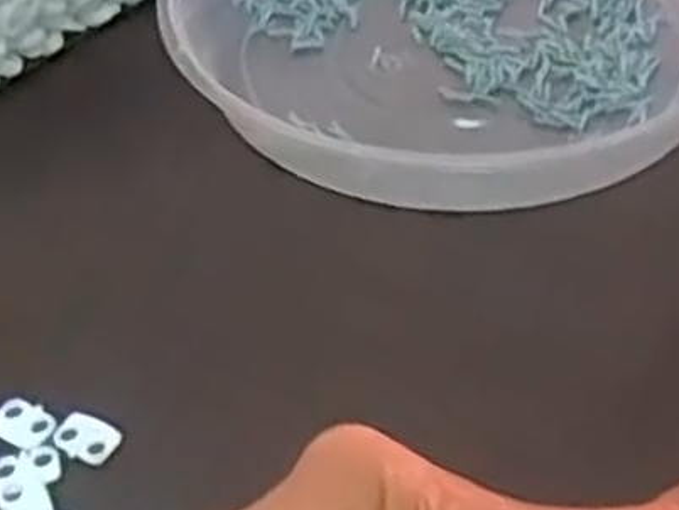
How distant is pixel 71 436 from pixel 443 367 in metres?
0.802

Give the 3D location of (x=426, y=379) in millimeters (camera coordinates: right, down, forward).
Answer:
(83, 117, 1148)

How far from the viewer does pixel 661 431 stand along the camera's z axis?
1.131m

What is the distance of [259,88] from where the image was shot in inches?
18.71

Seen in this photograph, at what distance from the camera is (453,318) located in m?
1.136

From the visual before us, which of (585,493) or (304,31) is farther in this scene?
(585,493)

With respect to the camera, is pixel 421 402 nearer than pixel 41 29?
No

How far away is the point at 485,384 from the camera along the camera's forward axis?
3.751ft

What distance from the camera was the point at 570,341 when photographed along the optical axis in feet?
3.682

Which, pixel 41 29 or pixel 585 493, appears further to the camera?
pixel 585 493

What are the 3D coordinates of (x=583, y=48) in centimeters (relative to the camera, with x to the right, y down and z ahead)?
(10.0, -8.5, 48.2)

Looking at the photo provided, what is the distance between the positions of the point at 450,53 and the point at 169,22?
114 millimetres

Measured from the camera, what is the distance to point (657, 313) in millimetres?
1111

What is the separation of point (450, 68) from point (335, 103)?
50 mm

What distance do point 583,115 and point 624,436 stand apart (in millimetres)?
737

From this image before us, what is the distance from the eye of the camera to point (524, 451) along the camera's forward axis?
1.149m

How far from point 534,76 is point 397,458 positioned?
0.275 m

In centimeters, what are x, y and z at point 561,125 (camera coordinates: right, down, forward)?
(8.5, -4.9, 45.1)

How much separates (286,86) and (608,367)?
71.7 centimetres

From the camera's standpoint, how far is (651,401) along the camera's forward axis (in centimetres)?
112.7

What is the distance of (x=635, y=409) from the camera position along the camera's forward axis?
3.699 ft
